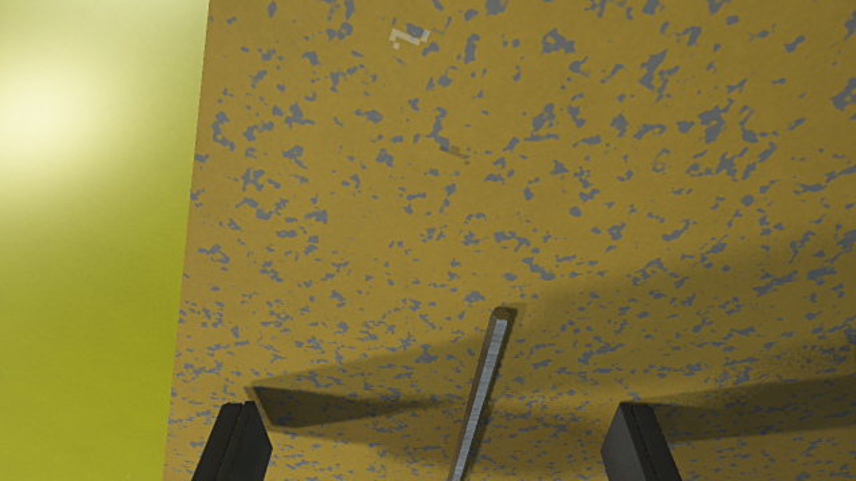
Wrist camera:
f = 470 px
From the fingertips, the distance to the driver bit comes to 2 centimetres.
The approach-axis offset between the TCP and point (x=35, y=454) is 1 centimetre.
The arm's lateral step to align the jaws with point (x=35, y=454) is 12 centimetres left.
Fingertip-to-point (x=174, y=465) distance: 8 centimetres.
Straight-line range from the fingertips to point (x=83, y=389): 9 centimetres.
